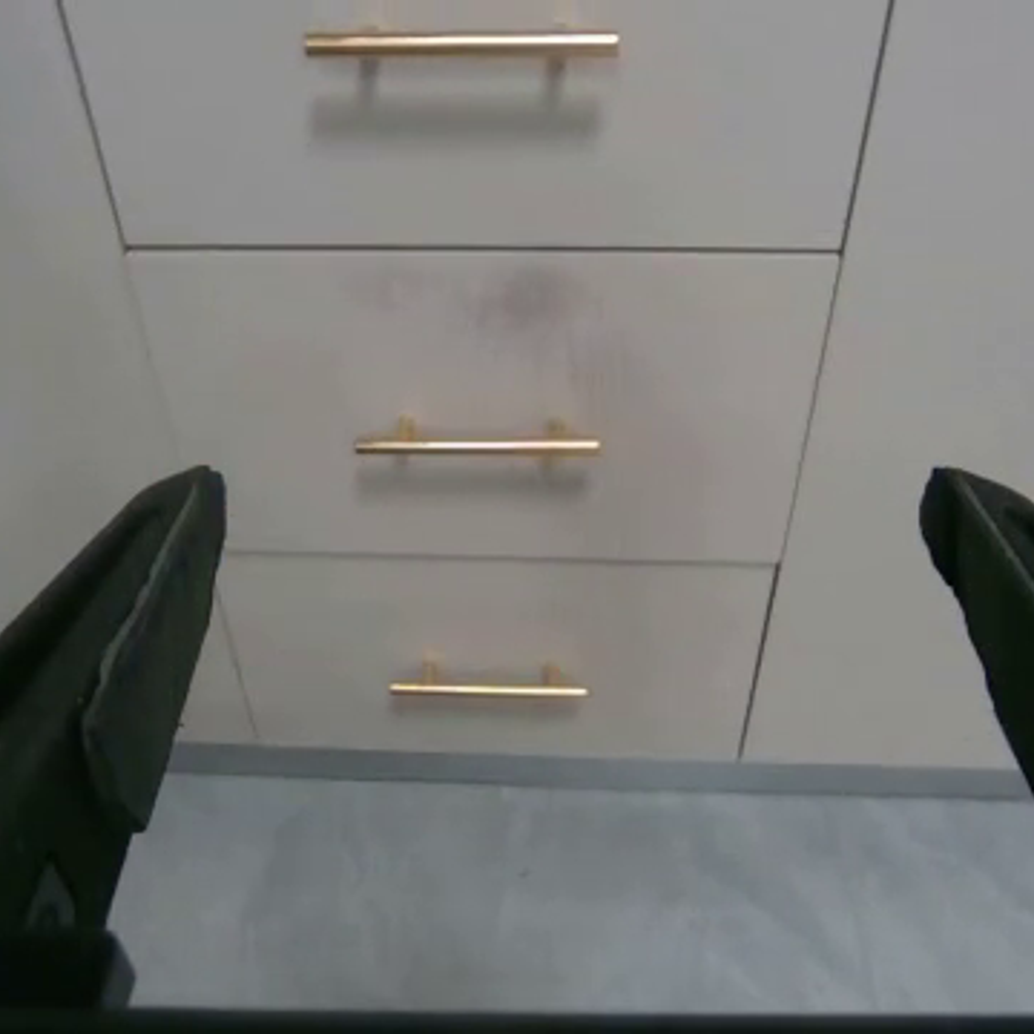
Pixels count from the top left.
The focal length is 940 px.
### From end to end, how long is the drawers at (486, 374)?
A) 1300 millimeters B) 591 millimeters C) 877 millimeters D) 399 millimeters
D

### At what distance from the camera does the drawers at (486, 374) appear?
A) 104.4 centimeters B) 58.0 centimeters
B

